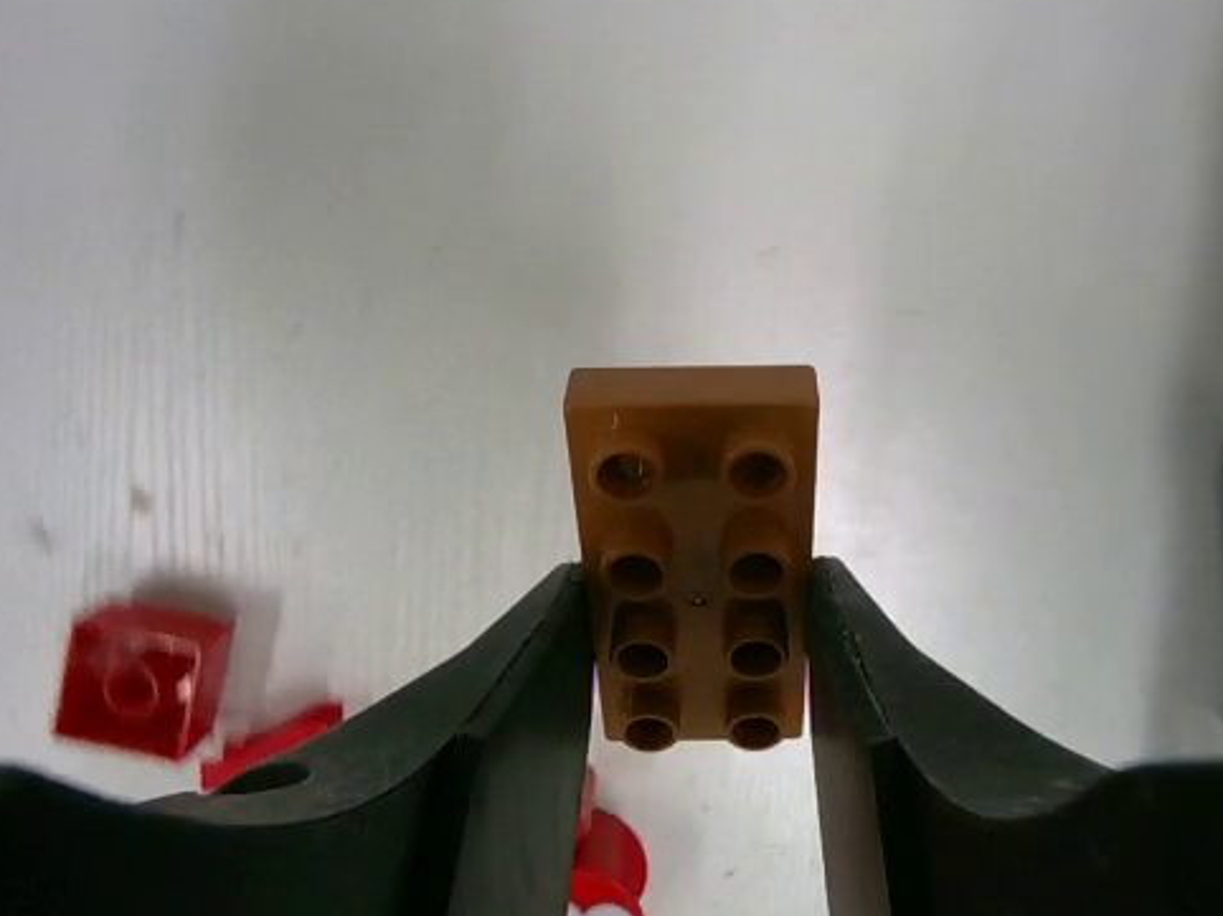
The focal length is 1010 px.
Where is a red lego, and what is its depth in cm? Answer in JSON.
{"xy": [143, 678], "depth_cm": 24.4}
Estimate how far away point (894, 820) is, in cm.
7.1
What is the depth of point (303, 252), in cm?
25.2
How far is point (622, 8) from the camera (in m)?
0.25
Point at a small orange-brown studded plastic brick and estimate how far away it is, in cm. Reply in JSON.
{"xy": [691, 460], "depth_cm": 12.7}
